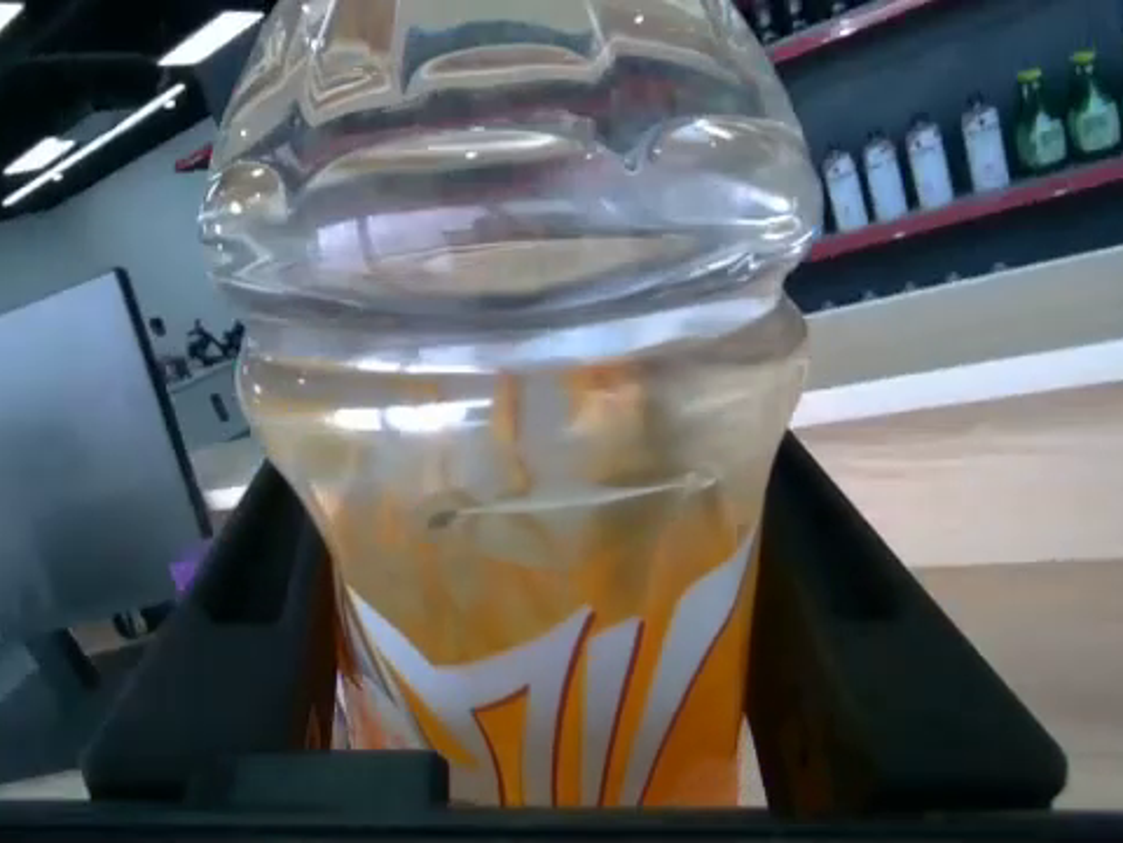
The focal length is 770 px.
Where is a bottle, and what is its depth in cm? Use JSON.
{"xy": [1091, 106], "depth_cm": 138.7}
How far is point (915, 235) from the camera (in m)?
1.62
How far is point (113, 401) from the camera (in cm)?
65.3
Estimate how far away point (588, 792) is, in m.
0.09
